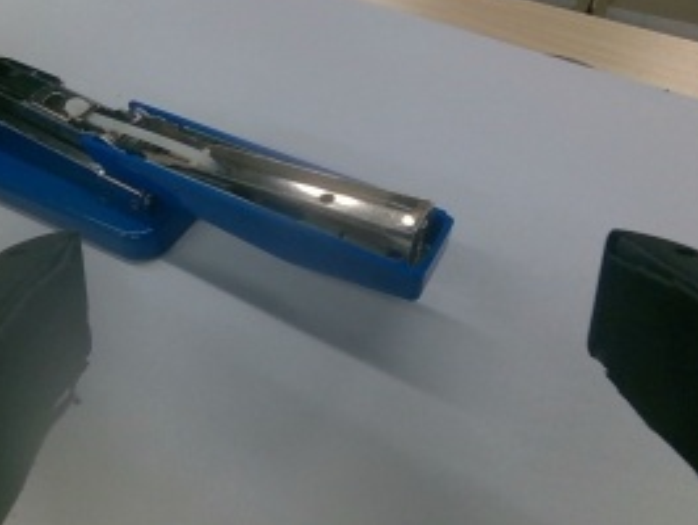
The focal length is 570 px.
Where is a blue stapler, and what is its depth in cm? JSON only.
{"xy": [122, 171], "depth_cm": 17.9}
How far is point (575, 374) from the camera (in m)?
0.155
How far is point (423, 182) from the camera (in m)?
0.210
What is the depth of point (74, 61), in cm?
27.2
